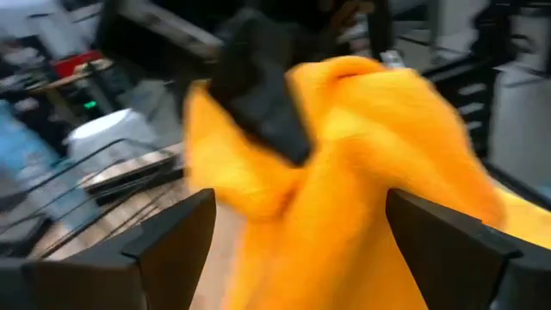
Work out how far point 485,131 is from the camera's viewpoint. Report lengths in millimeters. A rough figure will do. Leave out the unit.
619
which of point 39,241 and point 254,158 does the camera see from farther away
point 39,241
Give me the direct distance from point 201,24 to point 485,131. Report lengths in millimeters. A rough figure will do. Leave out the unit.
691
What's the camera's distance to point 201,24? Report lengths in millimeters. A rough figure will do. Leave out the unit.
149
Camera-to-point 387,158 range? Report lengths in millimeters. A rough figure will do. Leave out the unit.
101
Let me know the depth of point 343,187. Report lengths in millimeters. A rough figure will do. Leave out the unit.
104
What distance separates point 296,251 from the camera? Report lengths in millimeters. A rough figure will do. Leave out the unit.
102
